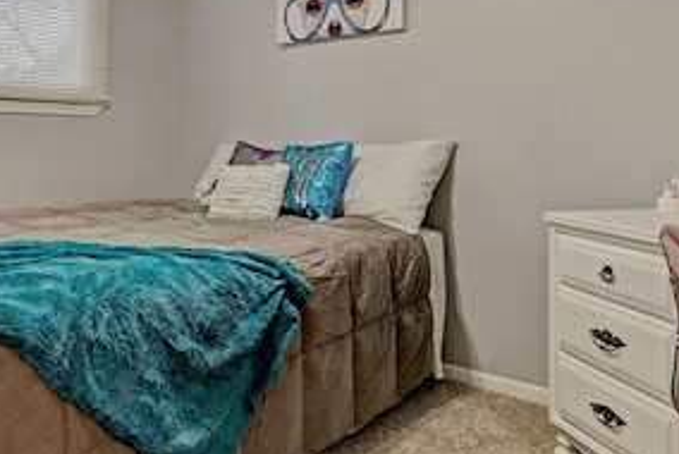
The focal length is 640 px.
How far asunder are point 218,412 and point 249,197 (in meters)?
1.30

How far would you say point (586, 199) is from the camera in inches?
99.6

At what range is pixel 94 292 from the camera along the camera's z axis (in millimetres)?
1463

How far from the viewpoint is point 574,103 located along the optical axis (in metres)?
2.52

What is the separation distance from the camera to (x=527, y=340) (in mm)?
2739

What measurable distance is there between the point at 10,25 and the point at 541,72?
2499mm

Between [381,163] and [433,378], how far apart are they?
0.94 m

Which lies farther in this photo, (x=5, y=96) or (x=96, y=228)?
(x=5, y=96)

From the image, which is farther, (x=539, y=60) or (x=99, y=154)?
(x=99, y=154)

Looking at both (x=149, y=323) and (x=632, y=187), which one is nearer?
(x=149, y=323)

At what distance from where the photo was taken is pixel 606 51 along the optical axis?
2.42 metres

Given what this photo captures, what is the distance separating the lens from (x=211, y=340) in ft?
5.49

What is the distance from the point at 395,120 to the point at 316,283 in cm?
118

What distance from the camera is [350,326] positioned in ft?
7.39

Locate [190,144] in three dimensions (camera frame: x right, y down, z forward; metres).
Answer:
(-0.94, -0.52, 3.87)

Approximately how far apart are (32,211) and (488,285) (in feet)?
6.69

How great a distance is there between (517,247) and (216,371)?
1.50 meters

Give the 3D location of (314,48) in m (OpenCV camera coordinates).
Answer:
(-0.14, -0.93, 3.21)

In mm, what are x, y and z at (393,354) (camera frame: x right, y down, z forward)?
(186, 454, 2490)

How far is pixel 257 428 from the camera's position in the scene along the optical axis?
190 cm

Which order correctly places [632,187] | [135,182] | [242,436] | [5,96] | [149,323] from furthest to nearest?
[135,182], [5,96], [632,187], [242,436], [149,323]

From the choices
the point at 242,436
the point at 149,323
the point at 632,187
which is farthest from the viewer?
the point at 632,187

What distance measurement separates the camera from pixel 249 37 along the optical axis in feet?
11.4
